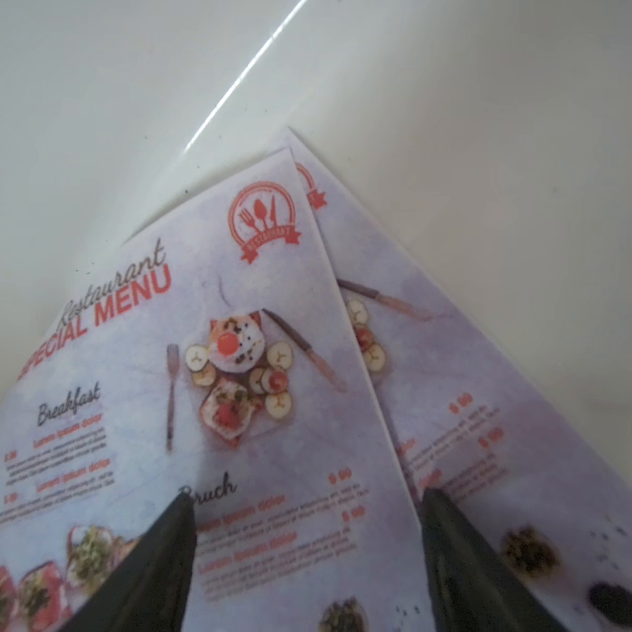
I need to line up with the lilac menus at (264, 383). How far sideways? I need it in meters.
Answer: 0.019 m left
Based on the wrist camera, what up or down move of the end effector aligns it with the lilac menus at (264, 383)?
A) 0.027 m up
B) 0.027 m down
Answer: A
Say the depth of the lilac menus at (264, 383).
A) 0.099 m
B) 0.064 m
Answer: A
